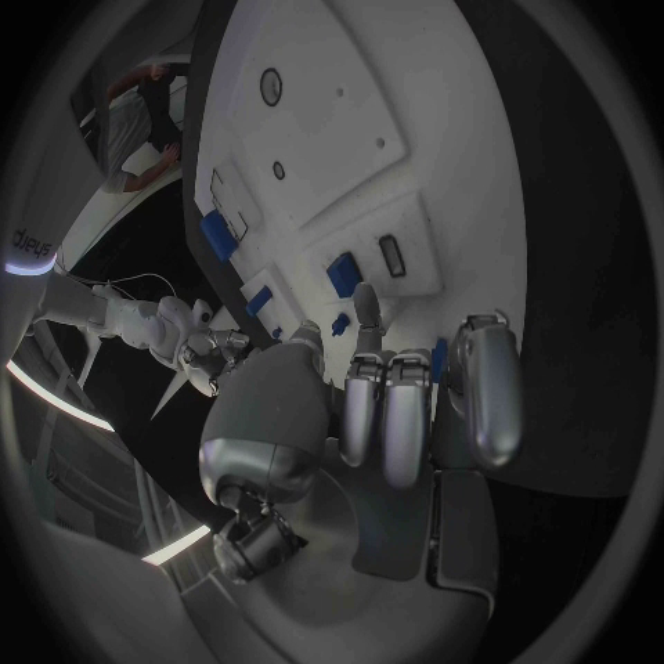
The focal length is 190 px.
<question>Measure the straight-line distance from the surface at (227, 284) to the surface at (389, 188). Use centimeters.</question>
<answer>44.5 cm</answer>
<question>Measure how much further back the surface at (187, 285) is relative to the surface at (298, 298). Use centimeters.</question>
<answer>73.1 cm</answer>
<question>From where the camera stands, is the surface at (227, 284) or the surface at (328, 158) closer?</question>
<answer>The surface at (328, 158)</answer>
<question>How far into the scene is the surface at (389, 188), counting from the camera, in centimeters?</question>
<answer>9.5 cm</answer>
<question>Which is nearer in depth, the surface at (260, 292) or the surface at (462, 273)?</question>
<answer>The surface at (462, 273)</answer>
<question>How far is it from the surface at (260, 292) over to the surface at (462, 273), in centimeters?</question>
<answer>22.4 cm</answer>
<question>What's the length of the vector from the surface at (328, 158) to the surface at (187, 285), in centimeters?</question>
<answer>128.2 cm</answer>
